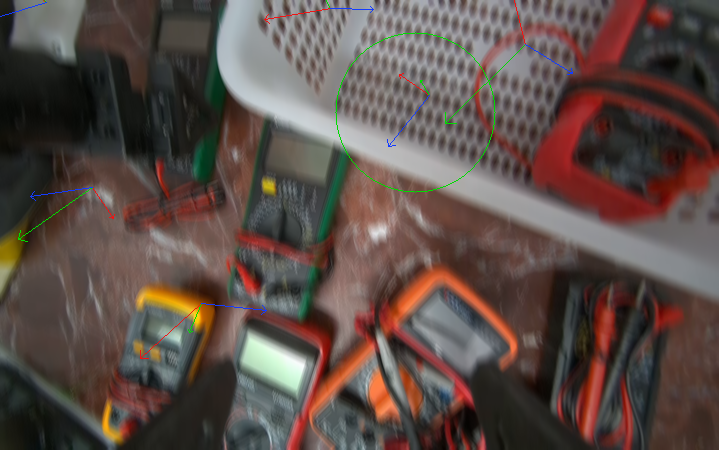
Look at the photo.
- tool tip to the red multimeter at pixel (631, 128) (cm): 20.6
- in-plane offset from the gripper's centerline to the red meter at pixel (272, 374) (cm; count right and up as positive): (-7.3, -12.6)
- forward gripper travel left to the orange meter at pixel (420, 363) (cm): 5.9
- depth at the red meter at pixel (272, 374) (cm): 22.9
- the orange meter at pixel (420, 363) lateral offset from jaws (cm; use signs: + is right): 4.8
